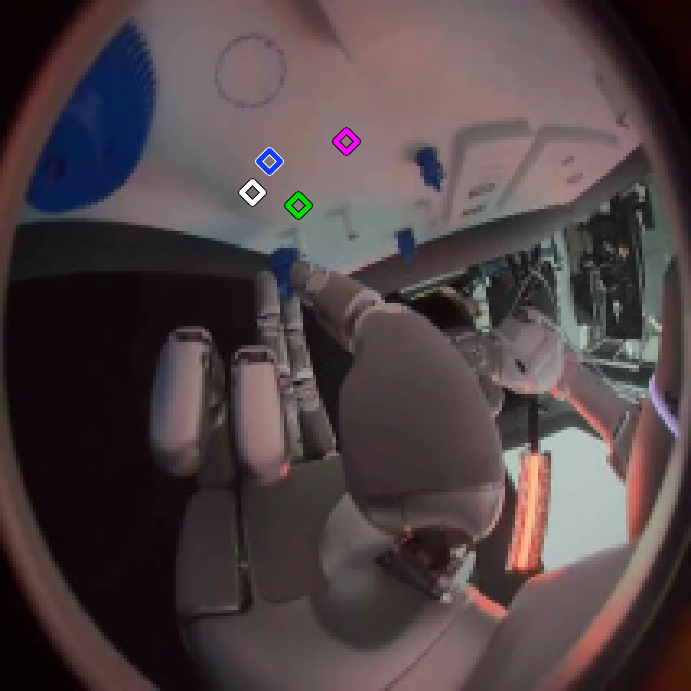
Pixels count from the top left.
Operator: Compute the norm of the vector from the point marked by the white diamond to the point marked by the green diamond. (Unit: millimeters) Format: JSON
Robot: {"estimate_mm": 34}
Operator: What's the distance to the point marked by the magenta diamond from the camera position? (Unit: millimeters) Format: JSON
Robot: {"estimate_mm": 78}
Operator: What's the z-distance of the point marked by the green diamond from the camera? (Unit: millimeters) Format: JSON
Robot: {"estimate_mm": 115}
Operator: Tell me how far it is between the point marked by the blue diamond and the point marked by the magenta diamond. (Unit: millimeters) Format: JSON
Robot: {"estimate_mm": 39}
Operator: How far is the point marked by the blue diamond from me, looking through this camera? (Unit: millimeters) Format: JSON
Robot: {"estimate_mm": 76}
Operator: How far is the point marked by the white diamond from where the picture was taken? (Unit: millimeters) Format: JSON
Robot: {"estimate_mm": 90}
